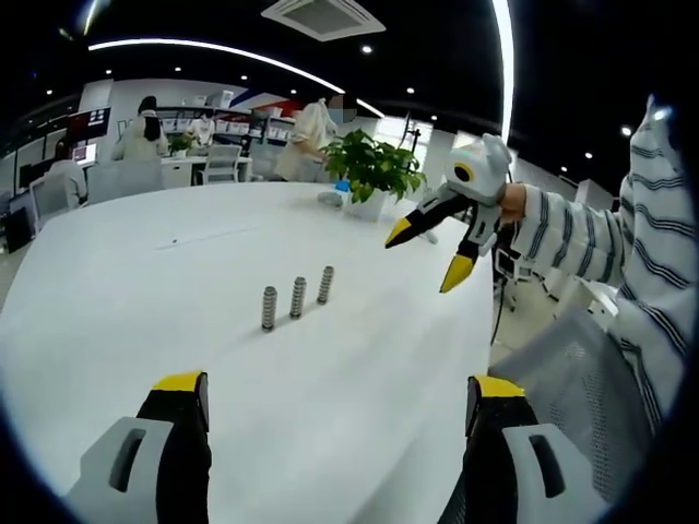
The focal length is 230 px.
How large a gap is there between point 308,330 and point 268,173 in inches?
100.26

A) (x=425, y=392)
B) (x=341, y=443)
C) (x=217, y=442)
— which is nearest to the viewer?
(x=217, y=442)

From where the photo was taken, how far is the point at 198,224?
494 mm

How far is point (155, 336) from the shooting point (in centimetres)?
19.4

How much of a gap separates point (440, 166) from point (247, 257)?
568.6 centimetres

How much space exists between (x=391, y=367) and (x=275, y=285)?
0.694 feet

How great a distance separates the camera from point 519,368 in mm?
233

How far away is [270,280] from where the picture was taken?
362 millimetres

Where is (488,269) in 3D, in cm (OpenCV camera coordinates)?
(52.8, -1.0, 72.6)

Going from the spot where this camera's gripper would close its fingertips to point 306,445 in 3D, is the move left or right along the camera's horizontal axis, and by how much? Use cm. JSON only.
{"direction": "left", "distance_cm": 3.5}

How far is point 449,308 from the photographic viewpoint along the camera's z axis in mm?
412

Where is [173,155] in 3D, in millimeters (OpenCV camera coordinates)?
(-2614, -1777, 2476)

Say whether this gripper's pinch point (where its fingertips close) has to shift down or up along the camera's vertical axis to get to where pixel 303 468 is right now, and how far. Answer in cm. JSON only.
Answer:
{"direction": "down", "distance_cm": 9.8}

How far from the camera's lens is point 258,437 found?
147mm

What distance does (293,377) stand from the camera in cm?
21.5

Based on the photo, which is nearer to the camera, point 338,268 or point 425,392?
point 425,392

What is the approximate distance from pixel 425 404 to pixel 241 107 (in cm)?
674.4

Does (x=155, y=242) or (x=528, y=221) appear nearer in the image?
(x=528, y=221)

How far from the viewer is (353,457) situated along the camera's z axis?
0.15 meters

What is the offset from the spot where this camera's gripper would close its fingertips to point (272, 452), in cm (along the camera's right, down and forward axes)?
(-6.2, 8.8, 2.3)

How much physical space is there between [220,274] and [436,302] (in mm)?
392

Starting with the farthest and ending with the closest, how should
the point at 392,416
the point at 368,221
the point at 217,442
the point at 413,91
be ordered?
the point at 413,91
the point at 368,221
the point at 392,416
the point at 217,442

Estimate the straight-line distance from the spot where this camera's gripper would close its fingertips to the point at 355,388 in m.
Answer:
0.12

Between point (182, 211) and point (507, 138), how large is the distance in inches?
234.85

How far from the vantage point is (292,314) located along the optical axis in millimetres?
295

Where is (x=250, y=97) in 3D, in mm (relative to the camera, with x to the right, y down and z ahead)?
(-2487, -4635, 4483)
